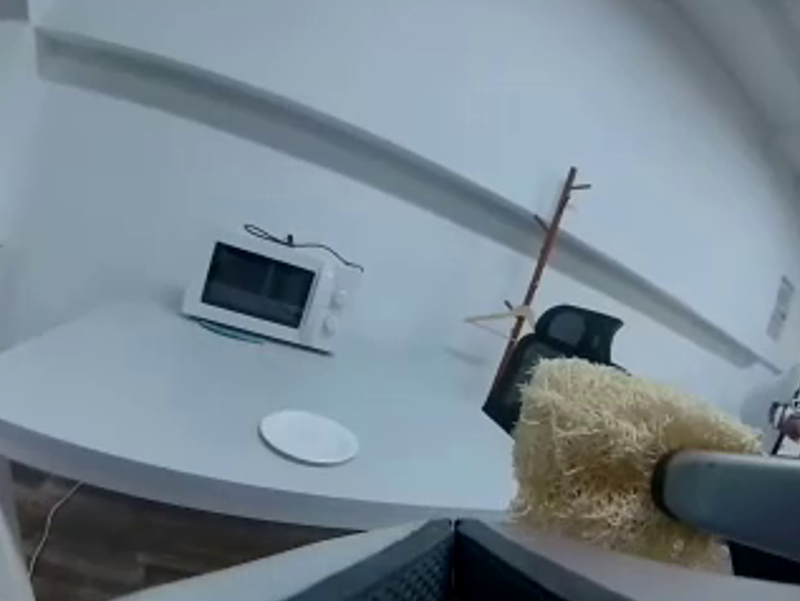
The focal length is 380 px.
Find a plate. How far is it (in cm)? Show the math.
Position in the image: (314, 435)
Endpoints: (258, 424), (358, 453)
Apparent size = √((358 - 258)² + (453 - 424)²) = 104 px
Physical size ≈ 15.7 cm
Distance from the camera = focal length · physical size / apparent size = 380 · 15.7 / 104 = 57.4 cm
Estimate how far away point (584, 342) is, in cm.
123.0
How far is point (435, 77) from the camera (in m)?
1.29
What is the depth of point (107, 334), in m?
0.59
